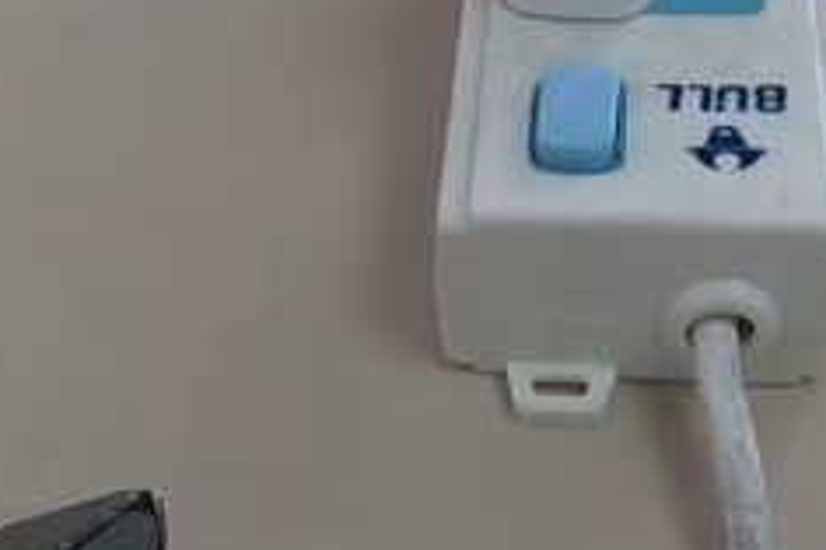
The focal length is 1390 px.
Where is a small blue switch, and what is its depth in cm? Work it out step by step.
Location: (572, 127)
Opposite edges: (530, 119), (624, 119)
Apparent span = 624 - 530 = 94 px
Physical span: about 1.3 cm
Distance = focal length * physical span / apparent span = 1390 * 1.3 / 94 = 19.2 cm
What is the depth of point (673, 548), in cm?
19.0
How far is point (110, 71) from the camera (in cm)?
24.7
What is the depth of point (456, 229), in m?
0.183
